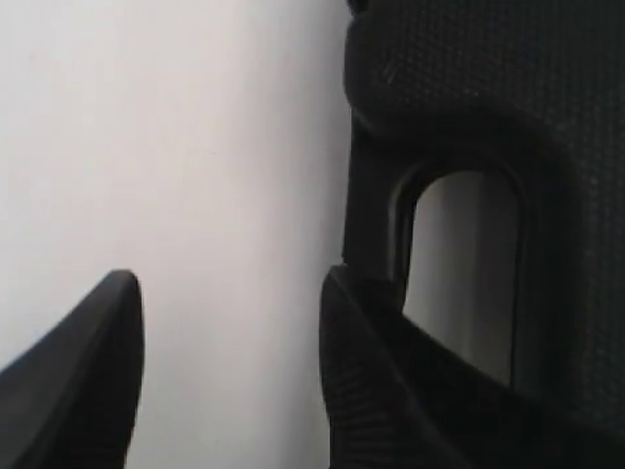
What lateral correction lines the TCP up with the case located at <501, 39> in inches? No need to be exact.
2 in right
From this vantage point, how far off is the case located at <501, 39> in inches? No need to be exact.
5 in
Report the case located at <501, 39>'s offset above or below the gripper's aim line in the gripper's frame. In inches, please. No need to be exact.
2 in up
